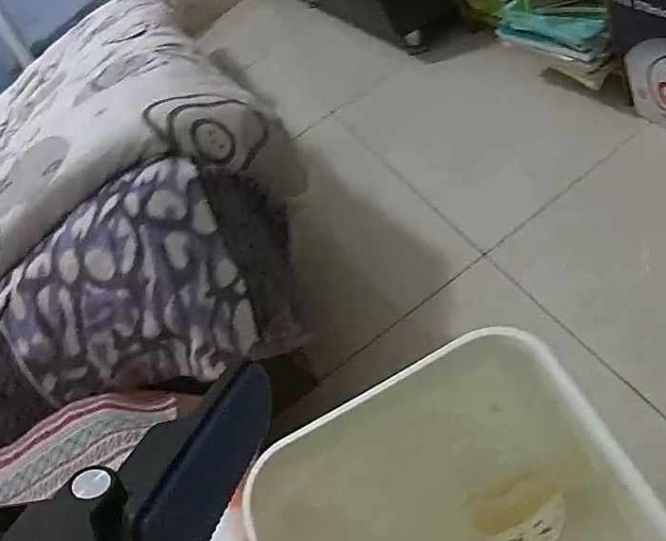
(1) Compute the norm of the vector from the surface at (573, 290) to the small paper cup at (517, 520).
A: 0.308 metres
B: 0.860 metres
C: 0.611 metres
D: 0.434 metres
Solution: A
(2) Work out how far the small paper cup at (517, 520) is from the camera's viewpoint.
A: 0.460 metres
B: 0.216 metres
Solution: A
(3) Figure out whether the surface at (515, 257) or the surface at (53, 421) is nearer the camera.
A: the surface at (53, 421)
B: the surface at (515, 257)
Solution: A
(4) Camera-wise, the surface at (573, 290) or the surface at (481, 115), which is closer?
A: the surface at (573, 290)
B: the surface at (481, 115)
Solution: A
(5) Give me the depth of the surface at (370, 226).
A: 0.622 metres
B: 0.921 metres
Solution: B
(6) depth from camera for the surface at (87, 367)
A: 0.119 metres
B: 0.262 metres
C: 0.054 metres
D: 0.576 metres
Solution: D
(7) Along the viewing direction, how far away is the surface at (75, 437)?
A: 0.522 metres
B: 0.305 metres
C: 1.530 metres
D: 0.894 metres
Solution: A
